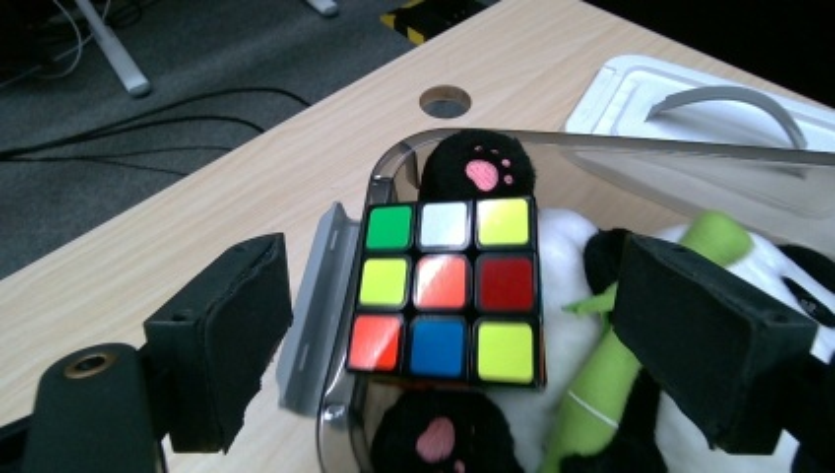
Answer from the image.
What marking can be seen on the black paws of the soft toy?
The black paws have pink paw-pad markings on them.
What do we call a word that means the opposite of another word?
A word that means the opposite of another word is called an antonym.
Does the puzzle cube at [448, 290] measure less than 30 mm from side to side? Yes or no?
no
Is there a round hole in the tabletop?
Yes, there is a round hole in the wooden tabletop.
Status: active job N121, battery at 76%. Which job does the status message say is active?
The active job is N121.
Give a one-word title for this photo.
Puzzle
